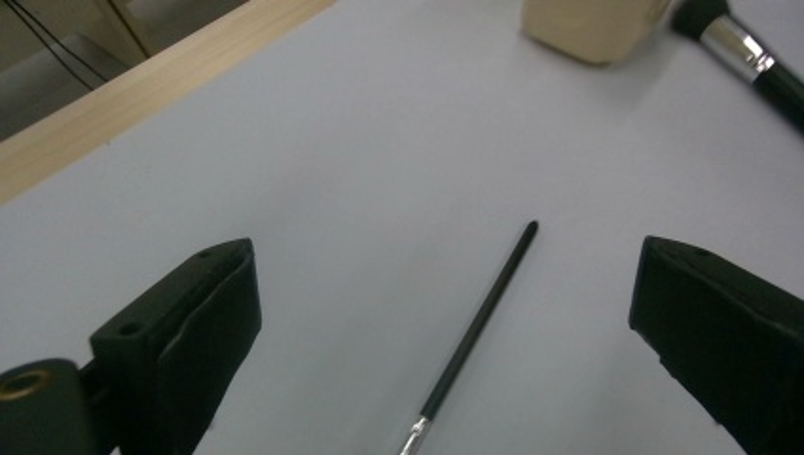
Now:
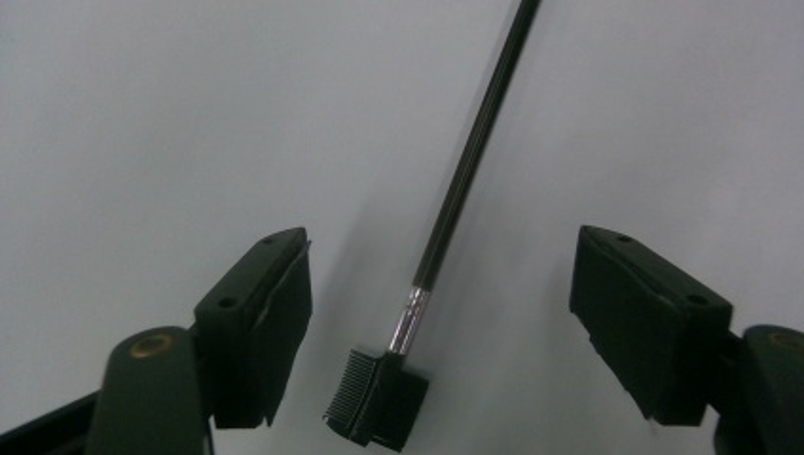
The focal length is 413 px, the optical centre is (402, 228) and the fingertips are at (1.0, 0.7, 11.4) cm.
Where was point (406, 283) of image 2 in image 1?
[414, 414]
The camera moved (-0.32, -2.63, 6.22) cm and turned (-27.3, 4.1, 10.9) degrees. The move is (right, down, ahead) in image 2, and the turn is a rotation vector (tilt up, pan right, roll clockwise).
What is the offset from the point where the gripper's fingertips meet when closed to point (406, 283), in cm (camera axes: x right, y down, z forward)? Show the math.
In image 1: (414, 414)
Lens distortion: small
With the camera's turn undone = (414, 414) rotated by (27.3, -4.1, -10.9) degrees = (398, 205)
Shift in y = 205 - 283 = -78 px
Pixels from centre = 205 - 228 = -23 px
Depth = (focal length × move down - pixels from centre × move ahead) / shift = (413 × (-2.63) - (-23) × 6.22) / (-78) = (-1086.19 - (-143.06)) / (-78) = -943.13 / (-78) = 12.1 cm
Right of the camera = (x - centre x) × depth / focal length = (406 - 402) × 12.1 / 413 = 0.1 cm
Down from the camera = (y - centre y) × depth / focal length = (283 - 228) × 12.1 / 413 = 1.6 cm
From the fingertips = (right, down, depth) - fingertips = (0.1, 1.6, 12.1) - (1.0, 0.7, 11.4) = (-0.9, 0.9, 0.7) cm
Between the fingers? maybe
